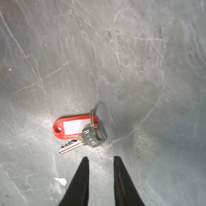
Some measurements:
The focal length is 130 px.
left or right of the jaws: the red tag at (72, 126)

Left, I think.

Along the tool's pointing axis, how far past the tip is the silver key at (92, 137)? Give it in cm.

Estimated 4.0 cm.

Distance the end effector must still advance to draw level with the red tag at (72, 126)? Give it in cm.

I'd say 4.5 cm.

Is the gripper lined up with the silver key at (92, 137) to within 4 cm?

Yes

